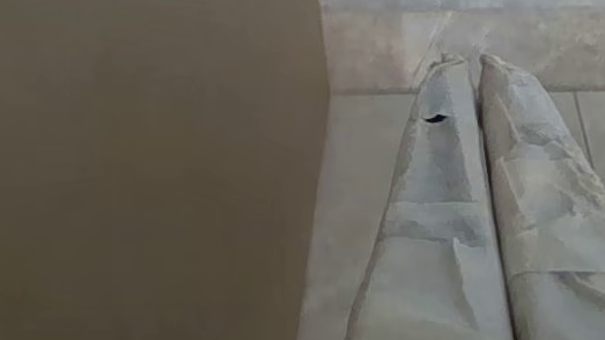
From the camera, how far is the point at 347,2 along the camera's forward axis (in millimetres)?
1457

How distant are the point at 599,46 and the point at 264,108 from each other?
0.778m

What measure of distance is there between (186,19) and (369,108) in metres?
0.723

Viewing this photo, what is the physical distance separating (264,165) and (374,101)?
517 millimetres

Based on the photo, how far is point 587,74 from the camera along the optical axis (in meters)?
1.225

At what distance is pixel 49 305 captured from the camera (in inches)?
13.42

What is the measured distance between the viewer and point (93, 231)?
384mm

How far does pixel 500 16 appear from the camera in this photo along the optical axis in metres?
1.371

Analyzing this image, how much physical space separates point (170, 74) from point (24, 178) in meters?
0.187

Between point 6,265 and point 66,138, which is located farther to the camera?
point 66,138

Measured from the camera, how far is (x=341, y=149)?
116.3 centimetres

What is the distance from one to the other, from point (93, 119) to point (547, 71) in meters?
1.006

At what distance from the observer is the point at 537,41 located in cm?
130.5

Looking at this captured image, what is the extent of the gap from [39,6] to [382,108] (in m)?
0.922

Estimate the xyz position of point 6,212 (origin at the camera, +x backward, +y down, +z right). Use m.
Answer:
(-0.307, 0.015, -0.111)

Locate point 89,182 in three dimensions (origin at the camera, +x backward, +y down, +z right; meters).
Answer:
(-0.377, 0.005, -0.099)

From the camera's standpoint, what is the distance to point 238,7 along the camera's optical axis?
2.190 feet

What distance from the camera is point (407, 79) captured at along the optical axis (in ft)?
4.136

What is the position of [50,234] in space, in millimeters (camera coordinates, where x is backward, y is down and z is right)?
(-342, 27, -105)
